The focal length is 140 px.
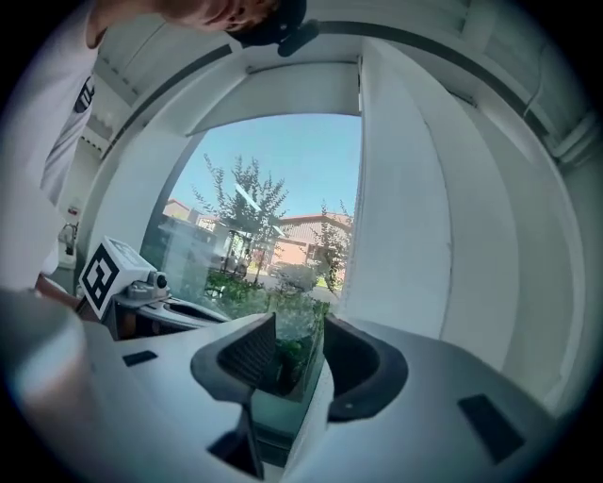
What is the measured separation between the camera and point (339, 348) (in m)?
0.070

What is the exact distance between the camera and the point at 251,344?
6.5cm

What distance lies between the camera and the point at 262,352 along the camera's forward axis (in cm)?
7.6

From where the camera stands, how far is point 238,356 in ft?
0.179

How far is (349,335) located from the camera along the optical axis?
6.5 cm

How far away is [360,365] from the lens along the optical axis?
53 mm

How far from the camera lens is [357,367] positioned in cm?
5.5

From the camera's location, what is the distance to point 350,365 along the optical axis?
0.195 ft

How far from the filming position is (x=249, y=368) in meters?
0.062
